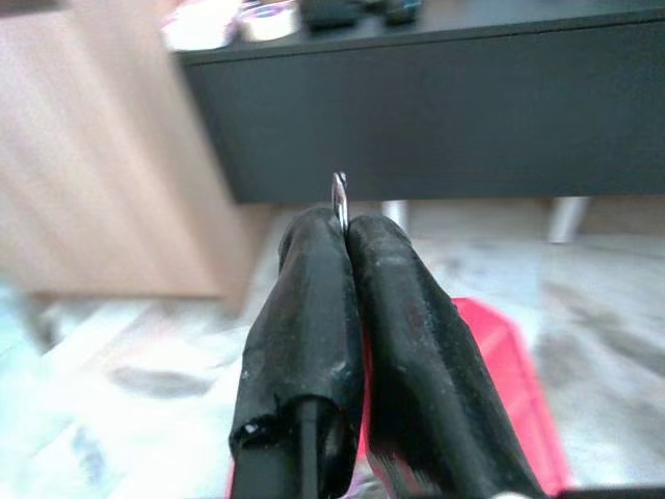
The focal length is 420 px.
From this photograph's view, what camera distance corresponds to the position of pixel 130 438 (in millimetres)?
813

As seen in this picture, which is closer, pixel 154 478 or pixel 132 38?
pixel 132 38

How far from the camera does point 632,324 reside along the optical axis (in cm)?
83.3

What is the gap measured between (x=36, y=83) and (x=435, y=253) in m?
0.837

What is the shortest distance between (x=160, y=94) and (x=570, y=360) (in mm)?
892

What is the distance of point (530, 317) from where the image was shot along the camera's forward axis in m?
0.870

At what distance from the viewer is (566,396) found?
2.507 feet

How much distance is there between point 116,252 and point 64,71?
0.390 metres

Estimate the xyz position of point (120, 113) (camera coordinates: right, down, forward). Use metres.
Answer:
(-0.303, -0.189, 0.602)

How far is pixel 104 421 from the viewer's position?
33.22 inches

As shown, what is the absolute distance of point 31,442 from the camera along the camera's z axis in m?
0.839

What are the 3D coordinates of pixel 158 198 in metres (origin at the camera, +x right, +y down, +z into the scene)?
(-0.297, -0.081, 0.725)

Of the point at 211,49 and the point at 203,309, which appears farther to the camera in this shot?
the point at 203,309

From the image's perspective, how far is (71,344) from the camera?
98.7 centimetres

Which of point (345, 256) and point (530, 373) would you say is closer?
point (345, 256)

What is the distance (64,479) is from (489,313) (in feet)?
2.759

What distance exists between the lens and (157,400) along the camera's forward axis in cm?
85.7

